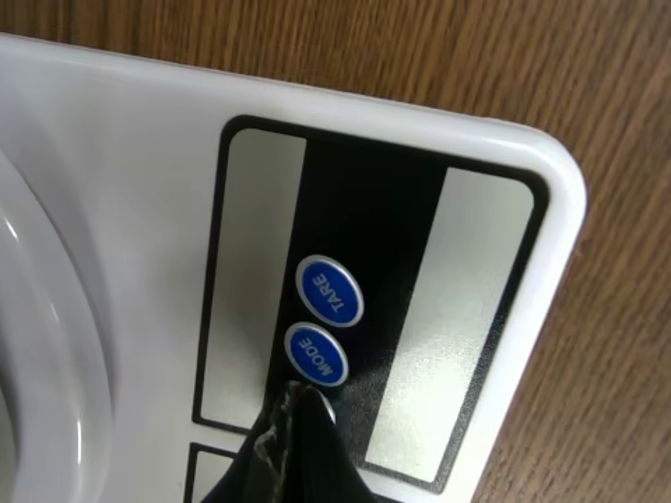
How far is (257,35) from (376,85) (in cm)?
2.8

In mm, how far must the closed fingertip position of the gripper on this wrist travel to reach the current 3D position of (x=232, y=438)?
18

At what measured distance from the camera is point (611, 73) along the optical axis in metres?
0.081

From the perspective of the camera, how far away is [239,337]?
0.092m

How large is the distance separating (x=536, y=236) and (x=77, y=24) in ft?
0.365

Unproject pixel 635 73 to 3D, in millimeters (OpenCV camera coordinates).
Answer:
(51, -30, 80)

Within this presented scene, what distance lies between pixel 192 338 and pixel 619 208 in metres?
0.087

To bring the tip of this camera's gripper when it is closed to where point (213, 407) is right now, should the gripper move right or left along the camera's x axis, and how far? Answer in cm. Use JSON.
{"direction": "left", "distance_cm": 1.9}

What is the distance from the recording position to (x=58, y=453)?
3.54 inches

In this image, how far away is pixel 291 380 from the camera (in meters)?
0.093

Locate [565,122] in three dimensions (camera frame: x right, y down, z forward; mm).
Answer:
(41, -23, 85)

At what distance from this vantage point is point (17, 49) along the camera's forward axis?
8.4 centimetres

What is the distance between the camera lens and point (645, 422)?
0.096 meters

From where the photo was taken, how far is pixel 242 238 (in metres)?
0.085

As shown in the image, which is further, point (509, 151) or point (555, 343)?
point (555, 343)

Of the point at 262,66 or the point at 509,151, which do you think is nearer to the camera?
the point at 509,151

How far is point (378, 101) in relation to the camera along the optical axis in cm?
7.6

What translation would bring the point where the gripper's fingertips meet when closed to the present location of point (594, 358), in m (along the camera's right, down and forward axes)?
(0.060, -0.012, 0.000)

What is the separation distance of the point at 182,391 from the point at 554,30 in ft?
0.333

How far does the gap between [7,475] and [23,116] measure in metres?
0.074

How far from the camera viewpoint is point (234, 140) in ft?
0.261

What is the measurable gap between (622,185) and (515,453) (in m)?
0.062

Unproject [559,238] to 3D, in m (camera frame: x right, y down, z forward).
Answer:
(0.036, -0.002, 0.077)

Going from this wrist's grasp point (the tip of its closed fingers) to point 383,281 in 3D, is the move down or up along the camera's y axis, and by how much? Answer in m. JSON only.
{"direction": "up", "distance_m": 0.028}
